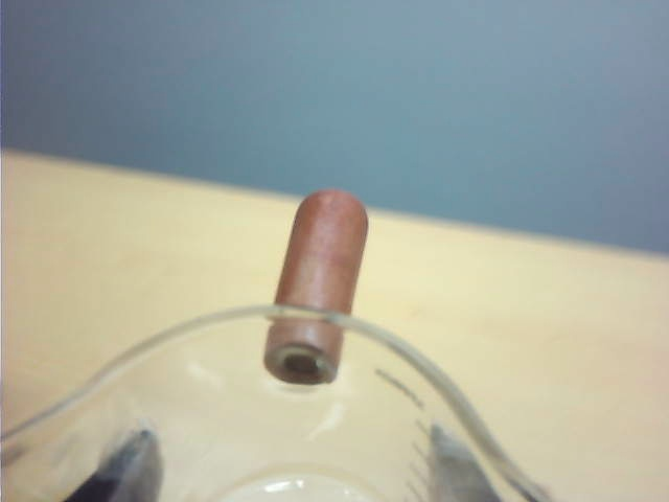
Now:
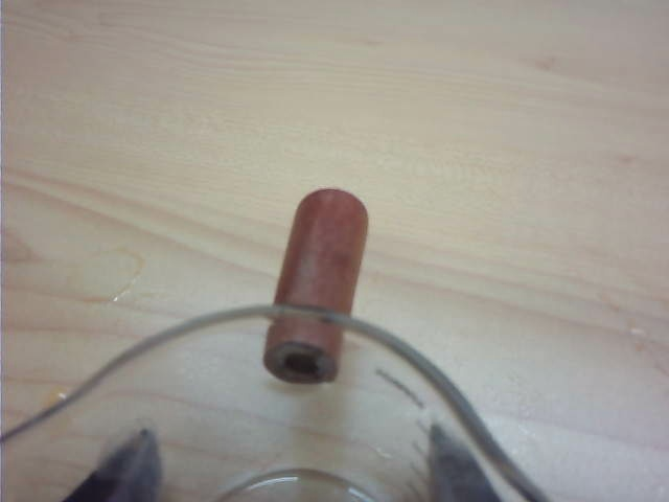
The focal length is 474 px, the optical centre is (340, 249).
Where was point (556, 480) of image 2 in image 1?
out of view
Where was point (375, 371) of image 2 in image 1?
moved
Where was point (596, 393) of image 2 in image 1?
out of view
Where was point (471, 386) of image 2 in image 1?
out of view
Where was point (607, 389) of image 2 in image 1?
out of view
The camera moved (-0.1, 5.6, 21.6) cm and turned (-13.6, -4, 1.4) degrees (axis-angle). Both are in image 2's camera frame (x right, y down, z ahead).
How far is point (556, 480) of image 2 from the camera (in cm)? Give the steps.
Same point in image 1: out of view, so can't triangulate
Depth by eye ≈ 10.8 cm
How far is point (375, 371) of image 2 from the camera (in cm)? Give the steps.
Same point in image 1: it moved, so can't triangulate
Depth by eye ≈ 12.7 cm
